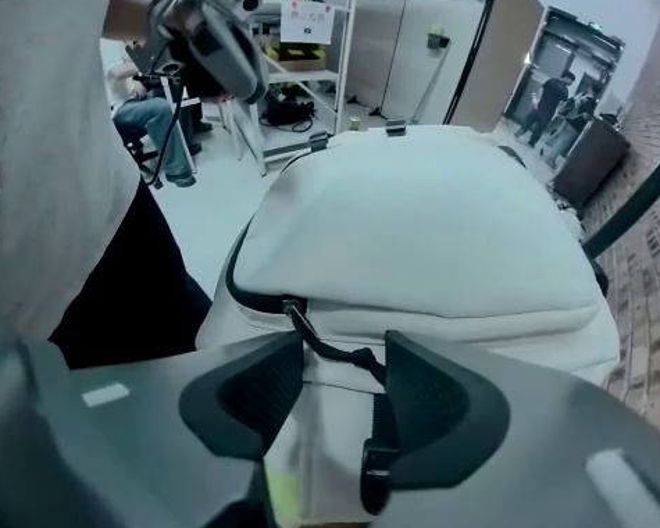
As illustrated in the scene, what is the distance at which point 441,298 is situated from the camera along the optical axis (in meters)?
0.10

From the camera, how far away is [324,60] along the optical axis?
0.94 metres

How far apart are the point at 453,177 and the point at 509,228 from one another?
7.0 centimetres

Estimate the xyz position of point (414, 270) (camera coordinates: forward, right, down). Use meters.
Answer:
(0.114, 0.048, 0.004)

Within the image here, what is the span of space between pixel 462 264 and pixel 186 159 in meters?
1.57

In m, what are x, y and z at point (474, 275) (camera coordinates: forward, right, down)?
(0.100, 0.078, 0.009)

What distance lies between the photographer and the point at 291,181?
22.2cm

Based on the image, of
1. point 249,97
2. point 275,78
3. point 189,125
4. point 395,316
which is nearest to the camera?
point 395,316

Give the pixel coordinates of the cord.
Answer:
(336,356)

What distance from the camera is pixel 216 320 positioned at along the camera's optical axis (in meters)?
0.16

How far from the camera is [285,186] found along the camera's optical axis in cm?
21.8

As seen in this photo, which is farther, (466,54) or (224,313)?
(466,54)

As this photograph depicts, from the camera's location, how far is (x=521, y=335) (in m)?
0.08

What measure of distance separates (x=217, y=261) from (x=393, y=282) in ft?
3.39

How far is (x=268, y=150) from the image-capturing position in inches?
46.98

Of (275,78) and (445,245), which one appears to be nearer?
(445,245)

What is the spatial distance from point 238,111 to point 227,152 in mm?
420

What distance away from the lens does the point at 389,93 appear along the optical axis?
1.70 metres
